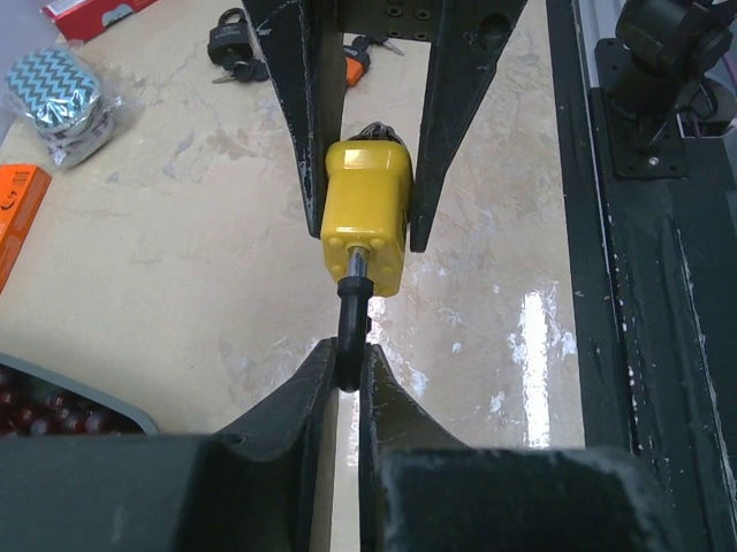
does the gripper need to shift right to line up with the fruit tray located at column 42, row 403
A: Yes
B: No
B

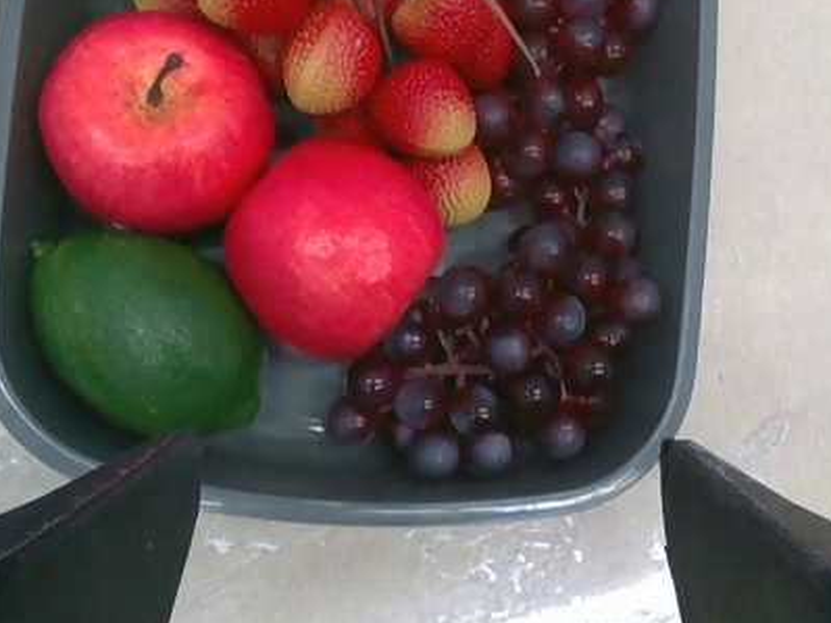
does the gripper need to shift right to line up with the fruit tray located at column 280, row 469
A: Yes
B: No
B

